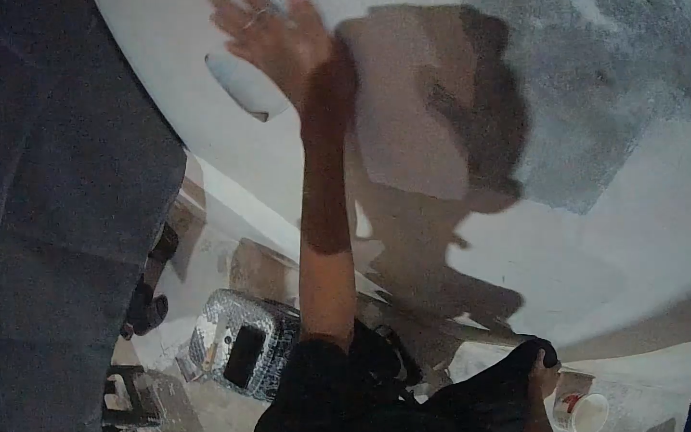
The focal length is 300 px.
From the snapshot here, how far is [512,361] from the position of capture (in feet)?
1.943

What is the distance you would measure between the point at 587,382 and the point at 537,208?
122.2 centimetres

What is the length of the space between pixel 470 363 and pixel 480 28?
112.9 cm

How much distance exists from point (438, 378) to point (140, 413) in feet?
4.668

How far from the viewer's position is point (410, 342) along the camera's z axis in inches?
39.81

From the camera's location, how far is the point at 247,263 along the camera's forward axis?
129.4 centimetres

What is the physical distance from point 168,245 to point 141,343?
0.564 metres

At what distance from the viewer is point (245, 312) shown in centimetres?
76.8

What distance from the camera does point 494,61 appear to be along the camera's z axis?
0.511 ft

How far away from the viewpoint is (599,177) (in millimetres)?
174

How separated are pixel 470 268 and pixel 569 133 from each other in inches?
11.82

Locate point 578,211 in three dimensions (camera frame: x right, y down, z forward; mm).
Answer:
(219, -6, 217)

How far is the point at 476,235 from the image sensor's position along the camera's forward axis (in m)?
0.353

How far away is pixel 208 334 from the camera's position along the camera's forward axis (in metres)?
0.746

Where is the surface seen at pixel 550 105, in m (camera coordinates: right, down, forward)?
(0.138, -0.078, 0.157)

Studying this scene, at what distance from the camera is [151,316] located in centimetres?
125.9

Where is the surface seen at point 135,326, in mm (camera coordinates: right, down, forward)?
(-1159, 579, 1228)
